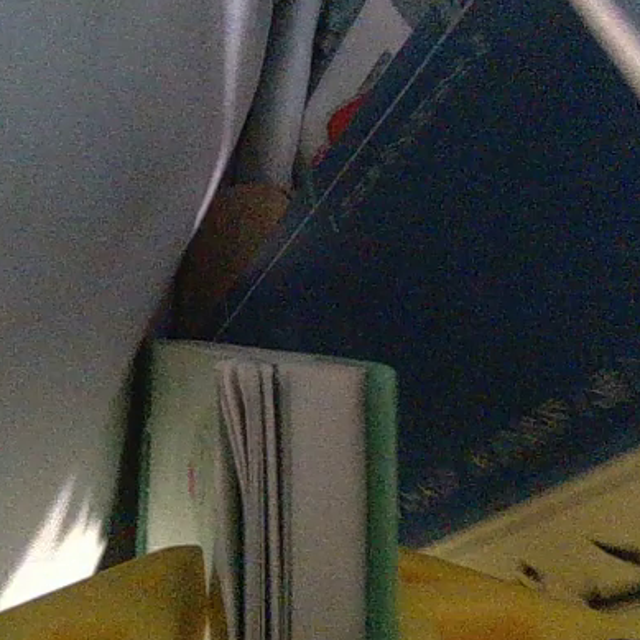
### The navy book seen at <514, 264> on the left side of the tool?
No.

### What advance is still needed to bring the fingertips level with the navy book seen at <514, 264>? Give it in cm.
Roughly 1.9 cm.

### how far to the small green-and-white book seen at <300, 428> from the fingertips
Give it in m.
Roughly 0.039 m.

